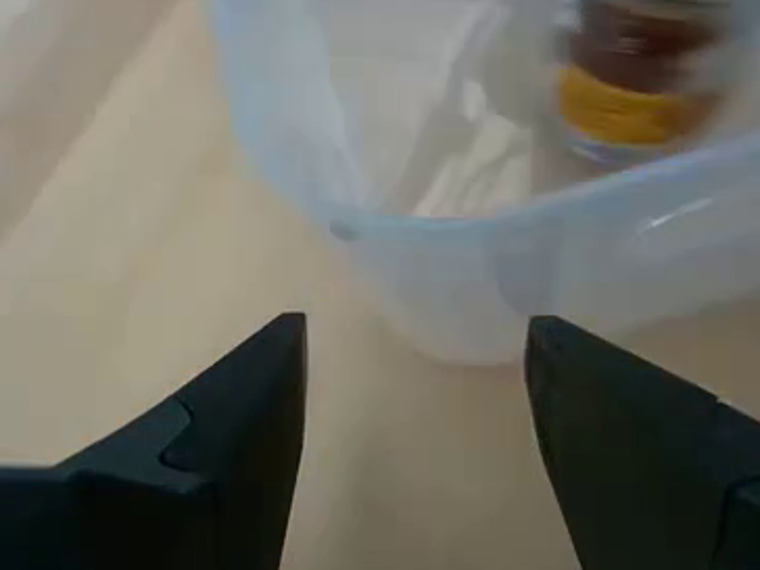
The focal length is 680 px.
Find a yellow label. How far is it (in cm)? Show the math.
Pixel: (625, 117)
Endpoints: (560, 96), (687, 131)
Apparent span = sqrt((687 - 560)**2 + (131 - 96)**2) = 132 px
Physical span ~ 2.8 cm
Depth = focal length * physical span / apparent span = 680 * 2.8 / 132 = 14.4 cm
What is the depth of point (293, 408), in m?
0.09
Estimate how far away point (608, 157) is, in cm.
15.1
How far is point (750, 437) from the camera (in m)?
0.07
